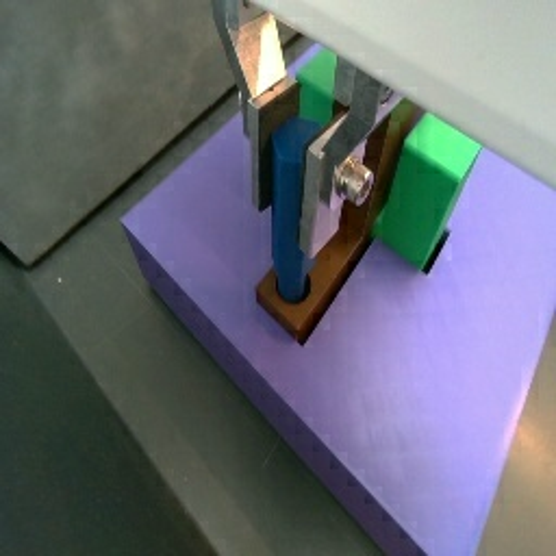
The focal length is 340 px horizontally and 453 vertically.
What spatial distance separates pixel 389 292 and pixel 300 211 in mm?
82

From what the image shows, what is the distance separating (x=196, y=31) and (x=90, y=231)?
0.600 ft

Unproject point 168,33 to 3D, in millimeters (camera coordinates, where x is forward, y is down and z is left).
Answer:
(324, -178, 99)

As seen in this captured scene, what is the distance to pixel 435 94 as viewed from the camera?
64 mm

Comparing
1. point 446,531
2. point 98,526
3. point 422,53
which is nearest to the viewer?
point 422,53

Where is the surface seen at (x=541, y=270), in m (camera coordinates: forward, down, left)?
(0.199, -0.004, -0.160)

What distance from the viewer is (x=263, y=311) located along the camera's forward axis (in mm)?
190

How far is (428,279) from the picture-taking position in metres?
0.198

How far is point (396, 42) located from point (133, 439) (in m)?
0.216

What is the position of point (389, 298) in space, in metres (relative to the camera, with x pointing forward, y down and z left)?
(0.193, 0.008, -0.067)

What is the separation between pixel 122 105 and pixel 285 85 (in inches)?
8.95

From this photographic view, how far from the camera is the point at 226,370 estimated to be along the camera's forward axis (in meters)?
0.222

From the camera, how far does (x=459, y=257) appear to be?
0.205m

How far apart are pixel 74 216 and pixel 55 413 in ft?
0.416

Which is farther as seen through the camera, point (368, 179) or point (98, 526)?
point (98, 526)

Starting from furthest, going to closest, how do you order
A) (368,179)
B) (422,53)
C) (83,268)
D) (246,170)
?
(83,268), (246,170), (368,179), (422,53)

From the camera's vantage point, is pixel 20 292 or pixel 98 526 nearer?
pixel 98 526

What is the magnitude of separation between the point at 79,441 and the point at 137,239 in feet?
0.335

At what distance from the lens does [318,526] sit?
191mm

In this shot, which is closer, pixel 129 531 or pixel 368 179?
pixel 368 179

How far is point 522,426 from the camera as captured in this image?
214 mm

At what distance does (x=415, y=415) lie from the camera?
0.537 ft

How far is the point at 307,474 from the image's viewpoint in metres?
0.203
